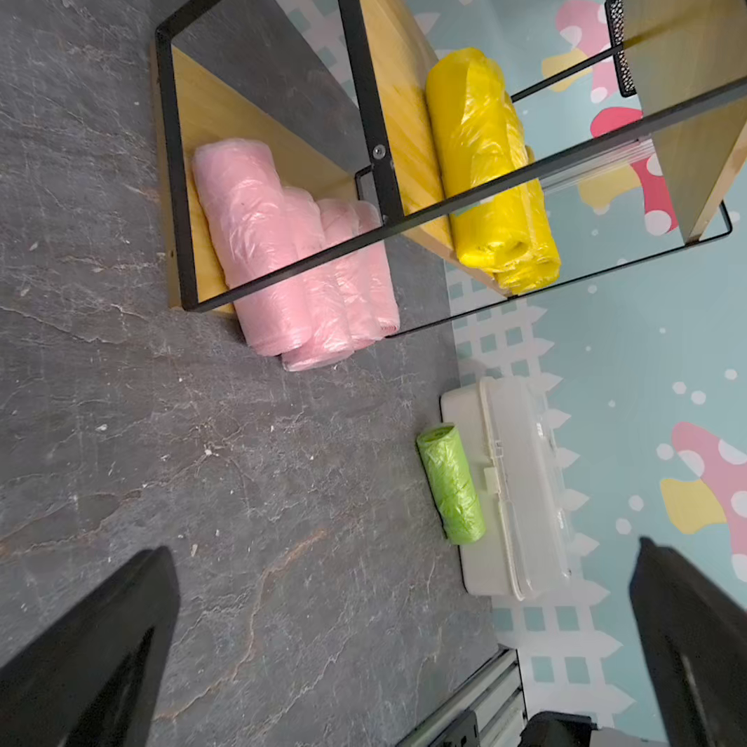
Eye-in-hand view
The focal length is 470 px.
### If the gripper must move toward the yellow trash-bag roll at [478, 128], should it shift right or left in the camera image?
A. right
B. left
A

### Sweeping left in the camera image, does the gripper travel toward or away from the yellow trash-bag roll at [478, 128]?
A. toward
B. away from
B

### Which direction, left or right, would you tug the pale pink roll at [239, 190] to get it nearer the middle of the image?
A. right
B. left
A

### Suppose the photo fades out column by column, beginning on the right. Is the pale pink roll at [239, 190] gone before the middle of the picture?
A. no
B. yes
A

